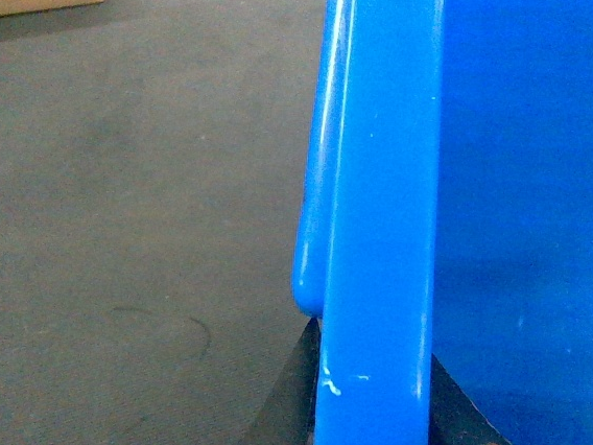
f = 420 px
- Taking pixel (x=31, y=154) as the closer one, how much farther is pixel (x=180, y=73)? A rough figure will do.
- ~92 mm
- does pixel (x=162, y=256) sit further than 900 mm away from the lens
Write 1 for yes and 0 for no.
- 0
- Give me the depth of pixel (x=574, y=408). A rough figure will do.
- ~188 mm
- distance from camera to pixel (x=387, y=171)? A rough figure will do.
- ~67 mm
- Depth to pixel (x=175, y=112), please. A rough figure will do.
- ~593 mm
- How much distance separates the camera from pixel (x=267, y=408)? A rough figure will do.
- ~71 mm
